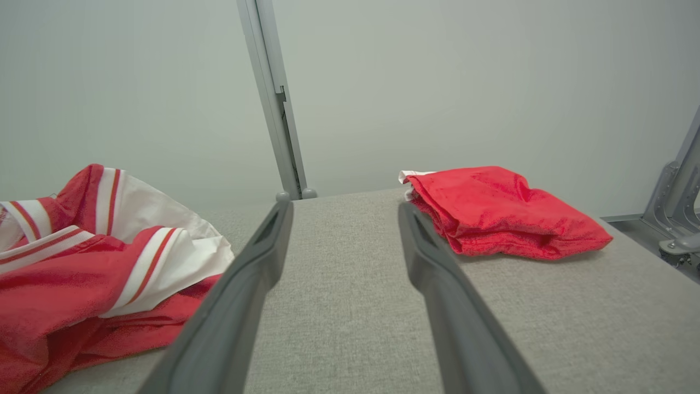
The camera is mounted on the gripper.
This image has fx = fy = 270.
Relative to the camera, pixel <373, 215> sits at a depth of 13 inches.
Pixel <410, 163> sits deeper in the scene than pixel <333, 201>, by 11 inches.
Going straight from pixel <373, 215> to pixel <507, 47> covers 20 inches.
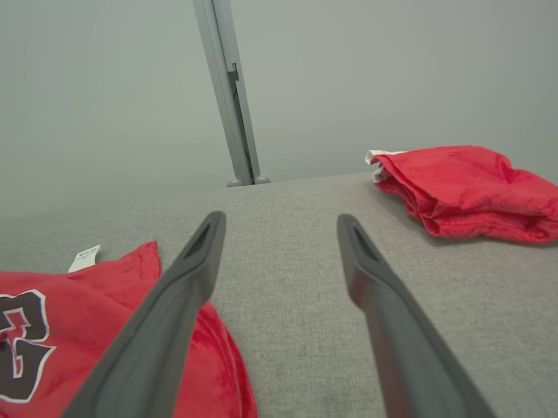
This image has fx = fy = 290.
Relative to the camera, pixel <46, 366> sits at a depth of 7 inches.
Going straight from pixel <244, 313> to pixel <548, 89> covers 30 inches.
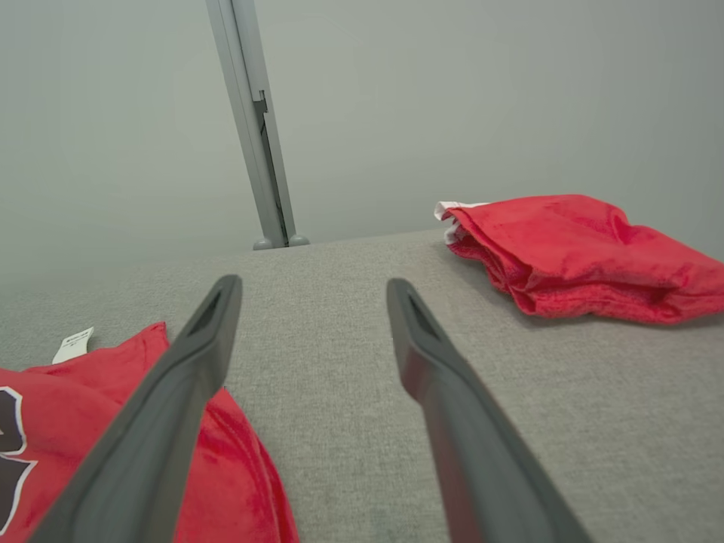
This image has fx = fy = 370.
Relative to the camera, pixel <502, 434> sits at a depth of 3 inches.
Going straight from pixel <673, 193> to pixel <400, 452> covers 30 inches.
